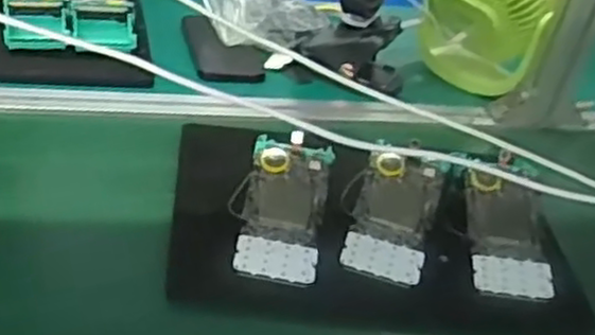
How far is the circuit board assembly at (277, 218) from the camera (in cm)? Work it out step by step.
Edge pixels: (297, 131), (274, 283)
True size ≈ 13.1 cm
Size in pixels = √((297 − 274)² + (283 − 131)²) = 154 px
Focal length ≈ 770 px
Depth = focal length × true size / size in pixels = 770 × 13.1 / 154 = 65.5 cm
